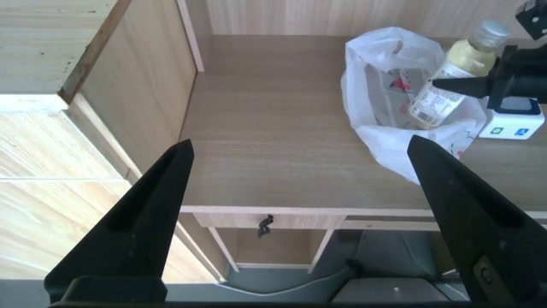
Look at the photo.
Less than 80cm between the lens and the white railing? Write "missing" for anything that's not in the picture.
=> missing
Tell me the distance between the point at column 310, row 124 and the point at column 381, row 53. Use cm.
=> Approx. 20cm
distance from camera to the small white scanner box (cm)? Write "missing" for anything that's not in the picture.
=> Approx. 52cm
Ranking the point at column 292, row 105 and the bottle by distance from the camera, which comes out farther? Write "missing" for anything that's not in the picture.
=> The point at column 292, row 105
